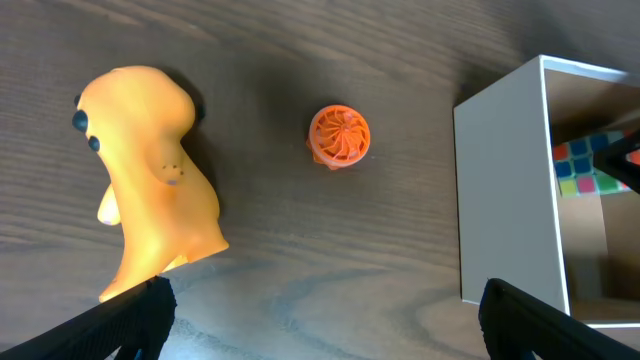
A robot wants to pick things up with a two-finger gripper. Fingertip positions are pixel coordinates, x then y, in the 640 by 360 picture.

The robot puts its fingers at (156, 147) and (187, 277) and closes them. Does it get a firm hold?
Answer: No

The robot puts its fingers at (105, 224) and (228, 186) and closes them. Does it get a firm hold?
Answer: Yes

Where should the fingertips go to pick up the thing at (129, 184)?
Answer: [[90, 182], [215, 157]]

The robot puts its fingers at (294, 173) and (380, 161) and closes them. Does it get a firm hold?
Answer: No

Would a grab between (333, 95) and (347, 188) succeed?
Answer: Yes

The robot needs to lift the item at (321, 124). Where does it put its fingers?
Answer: [[304, 111], [364, 170]]

